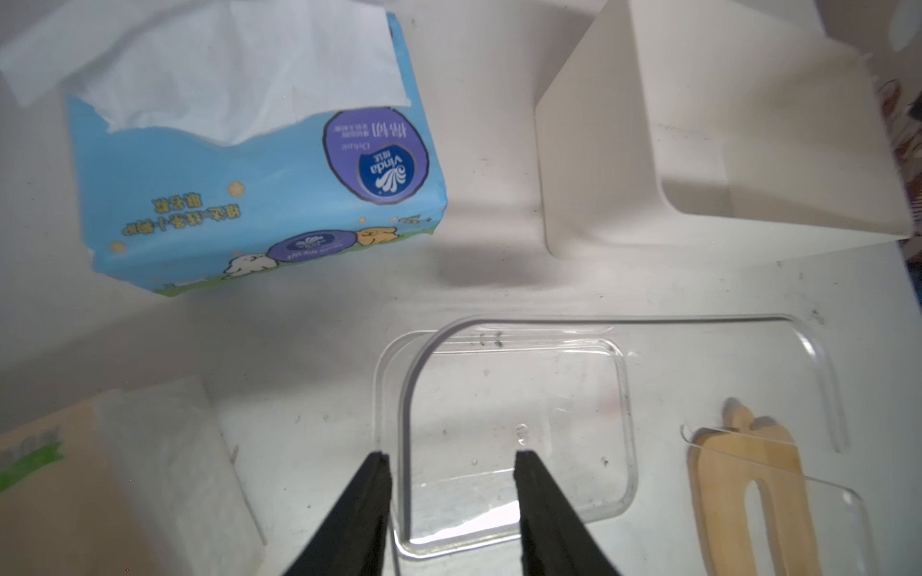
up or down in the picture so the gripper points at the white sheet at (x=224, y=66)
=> up
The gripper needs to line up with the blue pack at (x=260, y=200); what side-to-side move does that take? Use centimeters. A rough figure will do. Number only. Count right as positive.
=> -8
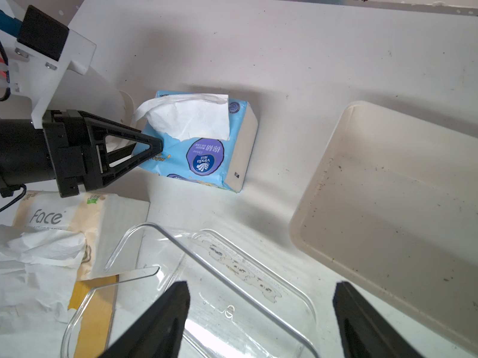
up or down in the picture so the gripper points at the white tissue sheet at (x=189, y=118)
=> up
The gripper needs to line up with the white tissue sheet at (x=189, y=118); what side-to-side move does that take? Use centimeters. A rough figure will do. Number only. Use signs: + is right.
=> -8
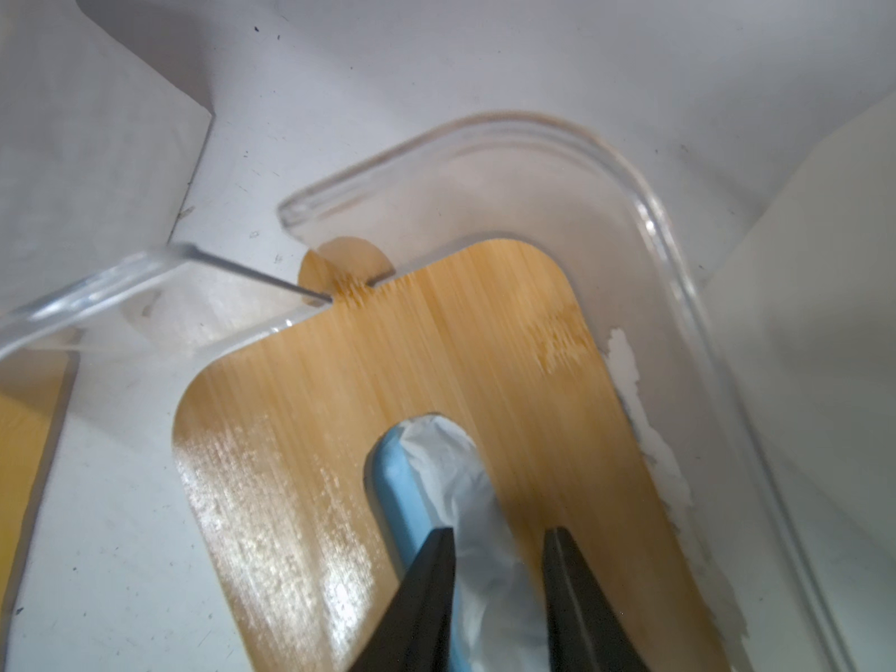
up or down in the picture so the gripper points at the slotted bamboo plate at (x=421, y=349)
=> up
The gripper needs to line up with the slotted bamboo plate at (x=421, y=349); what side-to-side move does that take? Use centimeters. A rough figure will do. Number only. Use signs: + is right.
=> -2
